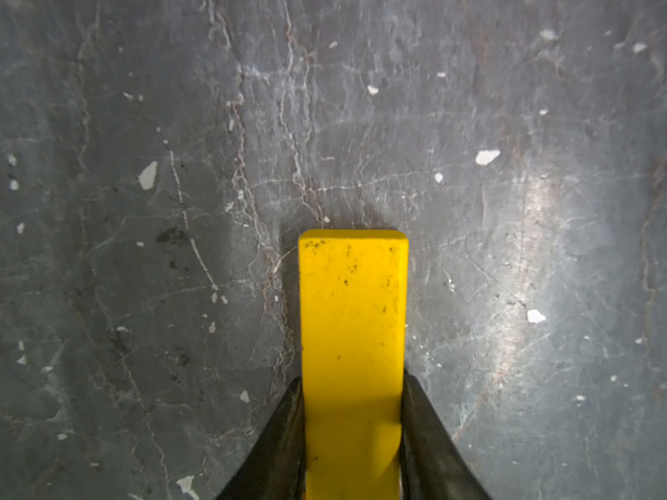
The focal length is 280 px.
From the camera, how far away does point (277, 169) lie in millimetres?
86

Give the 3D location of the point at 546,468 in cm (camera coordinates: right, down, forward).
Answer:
(7.6, 7.3, 9.6)

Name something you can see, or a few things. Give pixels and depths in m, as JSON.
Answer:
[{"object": "yellow block", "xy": [352, 324], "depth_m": 0.076}]

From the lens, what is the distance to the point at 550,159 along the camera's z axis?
76 mm

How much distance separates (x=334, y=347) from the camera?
7.8 centimetres

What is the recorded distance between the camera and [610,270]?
80 millimetres

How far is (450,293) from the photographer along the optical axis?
87 millimetres

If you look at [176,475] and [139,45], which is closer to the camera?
[139,45]

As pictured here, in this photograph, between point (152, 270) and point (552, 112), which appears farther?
point (152, 270)

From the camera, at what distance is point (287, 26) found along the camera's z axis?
7.8cm

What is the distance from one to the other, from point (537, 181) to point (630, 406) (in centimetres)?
7.9

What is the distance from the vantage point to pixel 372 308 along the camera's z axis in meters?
0.074

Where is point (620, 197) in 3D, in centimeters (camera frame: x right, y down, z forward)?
(8.5, -1.5, 7.6)

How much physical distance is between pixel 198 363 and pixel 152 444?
38mm

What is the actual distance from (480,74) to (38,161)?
13.8 centimetres

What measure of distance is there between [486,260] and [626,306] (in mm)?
47

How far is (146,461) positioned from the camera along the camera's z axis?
0.375 ft
